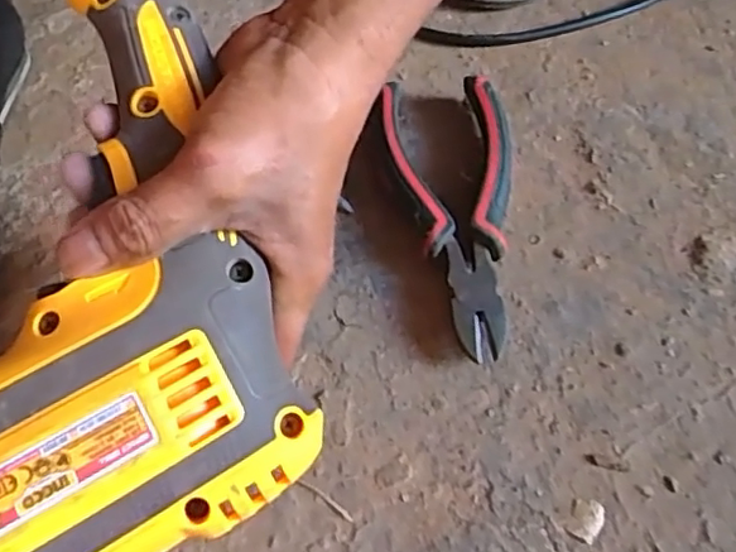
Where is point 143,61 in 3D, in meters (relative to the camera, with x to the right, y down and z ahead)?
(-0.082, -0.078, 0.244)

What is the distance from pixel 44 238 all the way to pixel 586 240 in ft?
0.868

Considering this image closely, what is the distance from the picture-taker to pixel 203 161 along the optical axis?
0.217m

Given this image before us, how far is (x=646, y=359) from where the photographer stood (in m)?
0.306

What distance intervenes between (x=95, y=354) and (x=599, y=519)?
184mm

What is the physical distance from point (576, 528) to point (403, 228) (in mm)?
137

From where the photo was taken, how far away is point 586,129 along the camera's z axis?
0.373m

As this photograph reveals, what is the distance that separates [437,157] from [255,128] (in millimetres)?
163

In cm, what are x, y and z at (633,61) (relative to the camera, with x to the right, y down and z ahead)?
(15.0, -12.3, 39.9)

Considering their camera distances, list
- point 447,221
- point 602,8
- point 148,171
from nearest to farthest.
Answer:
point 148,171
point 447,221
point 602,8

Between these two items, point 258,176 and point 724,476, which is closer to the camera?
point 258,176

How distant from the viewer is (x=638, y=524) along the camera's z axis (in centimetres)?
27.4

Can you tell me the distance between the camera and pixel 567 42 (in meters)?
0.413

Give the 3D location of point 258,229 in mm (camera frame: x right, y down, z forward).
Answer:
(-38, -17, 240)

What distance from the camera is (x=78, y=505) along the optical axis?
203 millimetres

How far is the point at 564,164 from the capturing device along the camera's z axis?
14.31 inches

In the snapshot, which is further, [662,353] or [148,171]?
[662,353]

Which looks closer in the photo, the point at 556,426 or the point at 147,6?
the point at 147,6

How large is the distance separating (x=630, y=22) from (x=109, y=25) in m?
0.311

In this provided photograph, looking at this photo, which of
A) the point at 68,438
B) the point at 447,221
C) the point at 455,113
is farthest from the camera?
the point at 455,113

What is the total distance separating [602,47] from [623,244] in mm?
138

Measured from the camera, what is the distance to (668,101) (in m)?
0.379

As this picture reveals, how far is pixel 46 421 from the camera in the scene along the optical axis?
0.206 m
